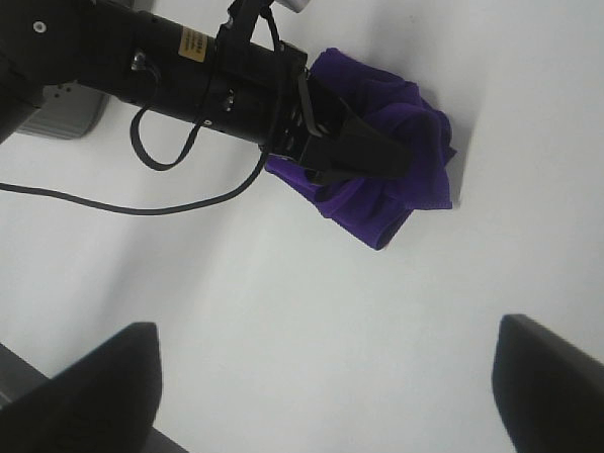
> Measured only along the gripper's pointing direction, how far away from the fingertips is the cloth at 371,206?
28.1 centimetres
> Does the extended centerline of the gripper come within 4 centimetres of the cloth at 371,206? True or false?
False
